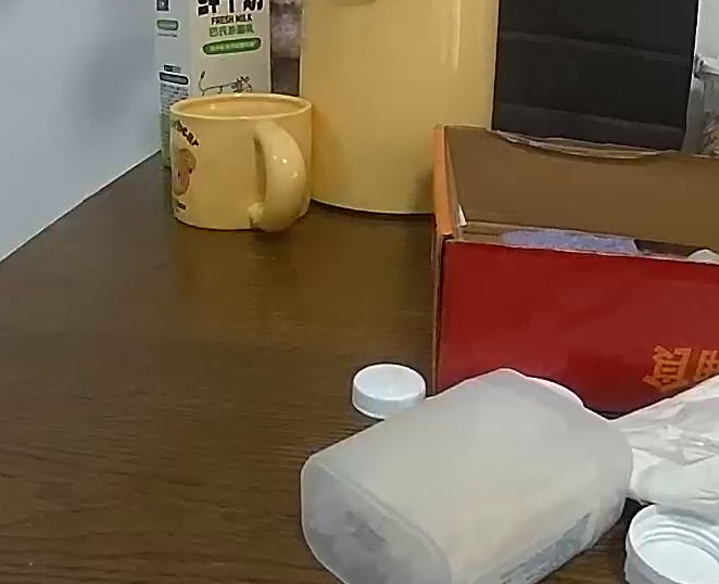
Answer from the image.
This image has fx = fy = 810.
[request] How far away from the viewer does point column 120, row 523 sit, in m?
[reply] ~0.256m
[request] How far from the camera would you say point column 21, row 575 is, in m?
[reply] ~0.229m
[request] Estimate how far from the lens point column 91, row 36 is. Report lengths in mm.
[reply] ~807mm
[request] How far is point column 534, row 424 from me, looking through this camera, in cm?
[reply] ~24.0cm
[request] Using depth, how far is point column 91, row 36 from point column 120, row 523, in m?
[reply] ~0.686m
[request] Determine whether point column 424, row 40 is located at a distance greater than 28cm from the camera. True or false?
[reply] True
